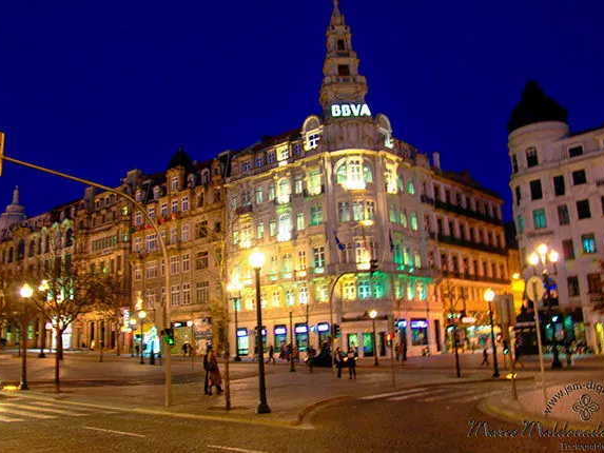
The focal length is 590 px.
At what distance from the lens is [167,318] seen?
1809cm

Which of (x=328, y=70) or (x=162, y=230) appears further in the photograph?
(x=162, y=230)

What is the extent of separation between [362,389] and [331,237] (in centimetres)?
3076

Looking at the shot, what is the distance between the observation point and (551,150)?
54743 millimetres

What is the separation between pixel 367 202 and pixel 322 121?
921 cm

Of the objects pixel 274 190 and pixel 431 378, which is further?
pixel 274 190

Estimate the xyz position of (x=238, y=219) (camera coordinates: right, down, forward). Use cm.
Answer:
(-664, -72, 6121)

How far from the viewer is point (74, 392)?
23.8 meters

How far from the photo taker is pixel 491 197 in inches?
3051

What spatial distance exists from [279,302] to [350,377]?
93.1 feet

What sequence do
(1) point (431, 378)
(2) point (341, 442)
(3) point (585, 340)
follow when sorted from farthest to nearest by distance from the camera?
(3) point (585, 340), (1) point (431, 378), (2) point (341, 442)

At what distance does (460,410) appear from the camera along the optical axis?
52.7 feet

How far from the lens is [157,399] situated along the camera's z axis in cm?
2025

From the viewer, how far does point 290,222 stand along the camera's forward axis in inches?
2273

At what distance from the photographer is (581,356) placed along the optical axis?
45233mm

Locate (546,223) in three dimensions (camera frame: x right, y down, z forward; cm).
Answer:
(2213, -24, 5449)

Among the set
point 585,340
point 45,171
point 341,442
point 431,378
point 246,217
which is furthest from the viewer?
point 246,217

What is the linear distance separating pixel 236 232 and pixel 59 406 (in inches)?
1703

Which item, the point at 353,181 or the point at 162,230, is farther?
the point at 162,230

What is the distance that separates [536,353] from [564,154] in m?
18.5

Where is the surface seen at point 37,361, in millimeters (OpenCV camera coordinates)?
(-22490, 11515, 48843)

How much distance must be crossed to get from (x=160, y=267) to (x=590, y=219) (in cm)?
4512

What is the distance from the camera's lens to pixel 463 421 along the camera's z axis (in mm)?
13717
